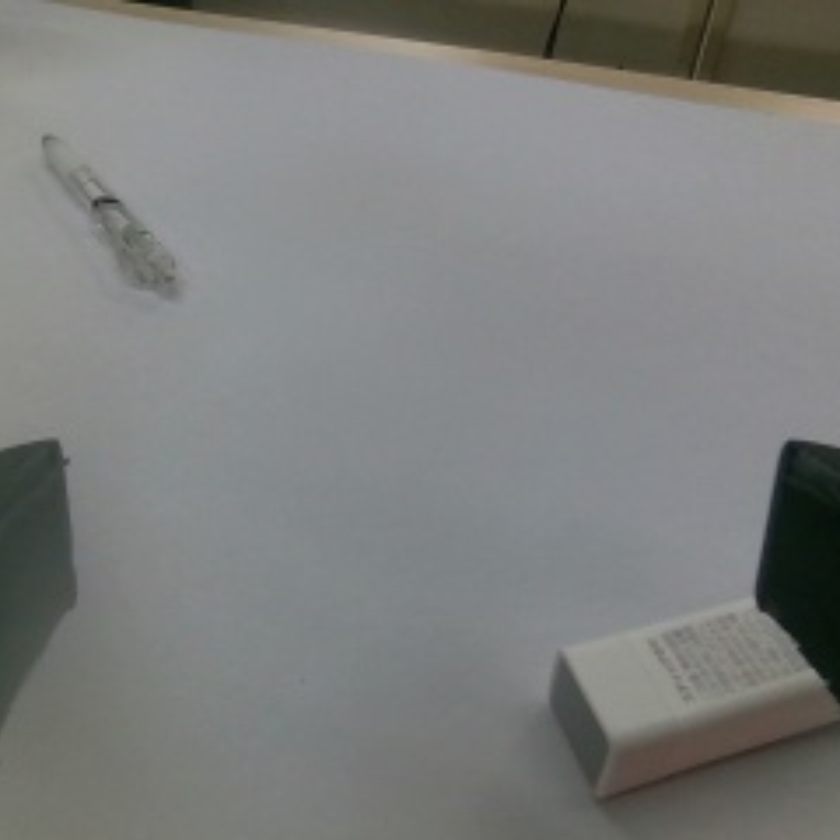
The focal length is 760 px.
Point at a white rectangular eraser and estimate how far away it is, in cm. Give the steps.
Position in the image: (684, 691)
Opposite edges: (671, 625), (714, 758)
Size in pixels = √((714 - 671)² + (758 - 625)²) = 140 px
Real size ≈ 2.2 cm
Distance = focal length × real size / size in pixels = 760 × 2.2 / 140 = 11.9 cm
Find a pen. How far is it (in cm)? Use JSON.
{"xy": [148, 260], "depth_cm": 26.8}
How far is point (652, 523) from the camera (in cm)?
17.6
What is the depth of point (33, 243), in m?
0.28
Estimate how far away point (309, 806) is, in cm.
13.0
